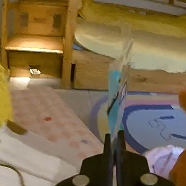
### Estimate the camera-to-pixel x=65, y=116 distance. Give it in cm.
Around 41.8 cm.

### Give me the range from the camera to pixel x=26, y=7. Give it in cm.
Around 148.5 cm.

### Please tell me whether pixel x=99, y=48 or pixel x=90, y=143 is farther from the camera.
Pixel x=99, y=48.

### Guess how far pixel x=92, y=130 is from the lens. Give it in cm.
Around 107.0 cm.

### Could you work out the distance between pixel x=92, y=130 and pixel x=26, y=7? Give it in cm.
Around 109.9 cm.

